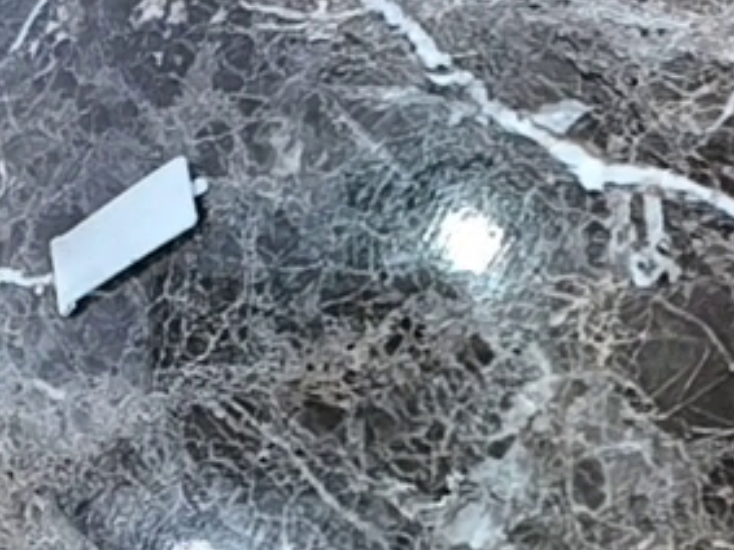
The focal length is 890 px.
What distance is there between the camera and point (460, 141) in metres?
0.215

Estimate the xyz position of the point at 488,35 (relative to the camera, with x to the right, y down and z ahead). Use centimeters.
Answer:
(3.0, -6.1, 21.8)

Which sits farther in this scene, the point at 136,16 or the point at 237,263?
the point at 136,16

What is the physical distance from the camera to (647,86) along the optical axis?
193 mm

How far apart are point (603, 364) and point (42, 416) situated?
0.594ft

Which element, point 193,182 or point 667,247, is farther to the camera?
point 193,182

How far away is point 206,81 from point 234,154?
0.099 ft

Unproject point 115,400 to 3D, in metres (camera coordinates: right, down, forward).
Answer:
(-0.075, 0.036, 0.256)

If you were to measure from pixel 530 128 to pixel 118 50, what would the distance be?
157 mm

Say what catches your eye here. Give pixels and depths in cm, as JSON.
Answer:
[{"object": "cover", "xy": [125, 232], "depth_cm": 26.3}]

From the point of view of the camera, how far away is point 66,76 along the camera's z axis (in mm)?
307

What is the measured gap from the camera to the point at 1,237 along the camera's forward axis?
306 mm

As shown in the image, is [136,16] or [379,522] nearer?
[379,522]

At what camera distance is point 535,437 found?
0.188m

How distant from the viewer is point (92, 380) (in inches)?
10.37

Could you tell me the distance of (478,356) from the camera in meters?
0.199

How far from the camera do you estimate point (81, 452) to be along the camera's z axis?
259 millimetres

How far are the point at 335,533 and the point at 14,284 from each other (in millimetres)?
157
